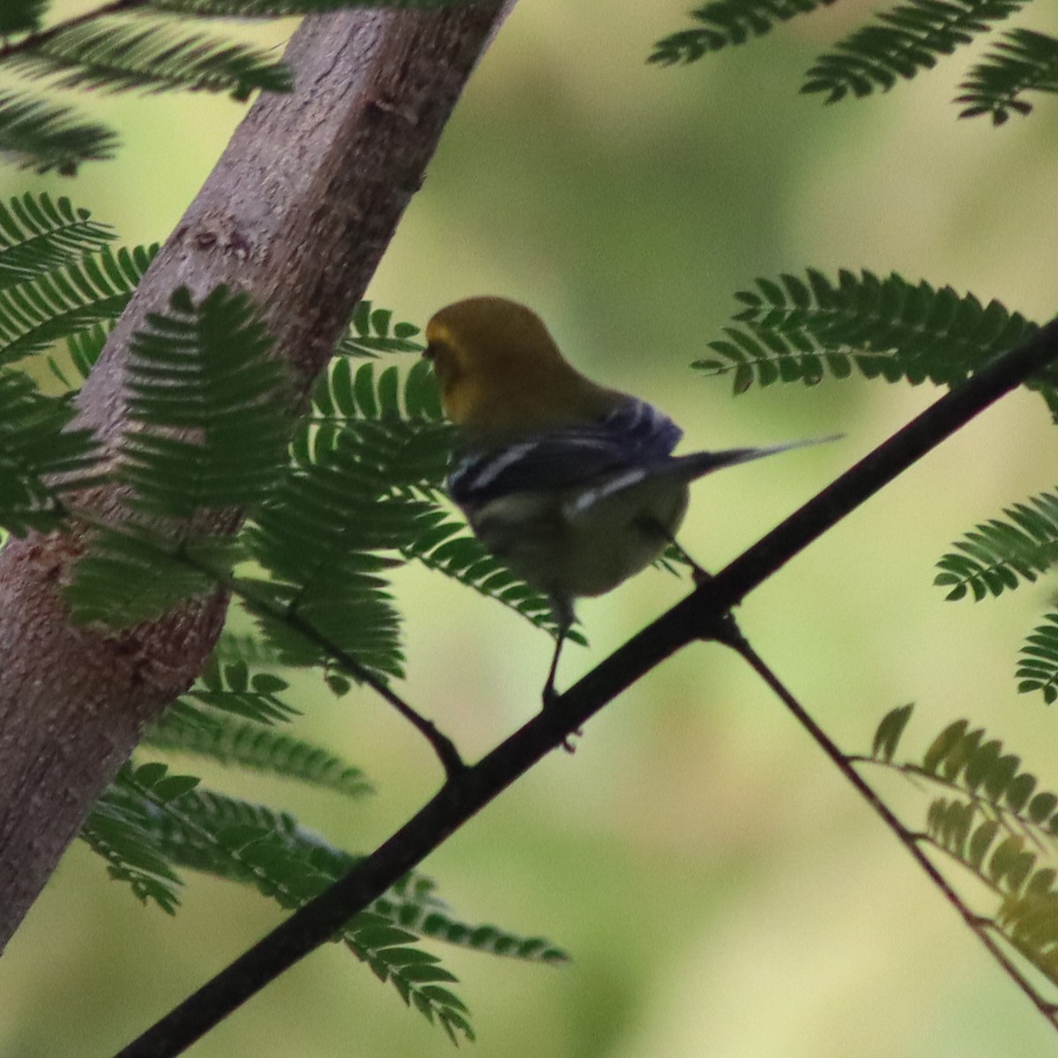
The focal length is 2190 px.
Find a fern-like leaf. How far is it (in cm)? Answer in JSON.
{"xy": [277, 872], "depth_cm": 37.9}
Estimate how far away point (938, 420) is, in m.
0.30
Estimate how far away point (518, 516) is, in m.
0.47
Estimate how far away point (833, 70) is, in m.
0.34
